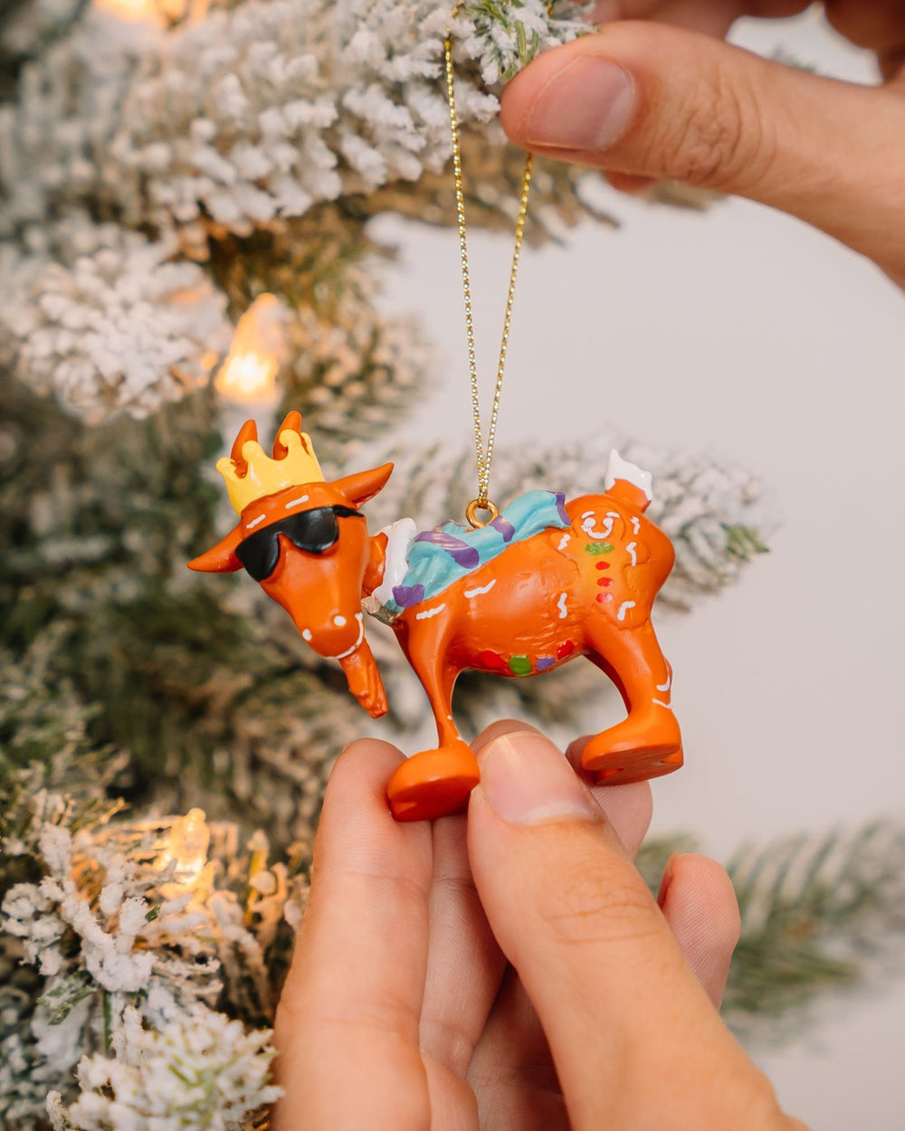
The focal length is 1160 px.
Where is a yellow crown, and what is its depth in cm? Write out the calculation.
Location: (270, 469)
Edge pixels: (226, 483), (313, 452)
Size in pixels = sqrt((313 - 226)^2 + (483 - 452)^2) = 92 px
Real size: about 1.4 cm
Distance from the camera = focal length * real size / size in pixels = 1160 * 1.4 / 92 = 17.7 cm
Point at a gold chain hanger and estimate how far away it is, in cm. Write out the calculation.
Location: (466, 292)
Edge pixels: (457, 7), (489, 518)
Size in pixels = sqrt((489 - 457)^2 + (518 - 7)^2) = 512 px
Real size: about 8.7 cm
Distance from the camera = focal length * real size / size in pixels = 1160 * 8.7 / 512 = 19.7 cm
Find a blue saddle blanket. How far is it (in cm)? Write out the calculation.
Location: (473, 546)
Edge pixels: (387, 606), (564, 496)
Size in pixels = sqrt((564 - 387)^2 + (606 - 496)^2) = 208 px
Real size: about 3.2 cm
Distance from the camera = focal length * real size / size in pixels = 1160 * 3.2 / 208 = 17.8 cm
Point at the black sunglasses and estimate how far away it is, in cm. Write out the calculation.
Location: (298, 533)
Edge pixels: (240, 561), (358, 510)
Size in pixels = sqrt((358 - 240)^2 + (561 - 510)^2) = 129 px
Real size: about 1.9 cm
Distance from the camera = focal length * real size / size in pixels = 1160 * 1.9 / 129 = 17.1 cm
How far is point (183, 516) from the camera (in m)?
0.192
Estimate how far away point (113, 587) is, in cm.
19.0
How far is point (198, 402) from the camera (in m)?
0.193
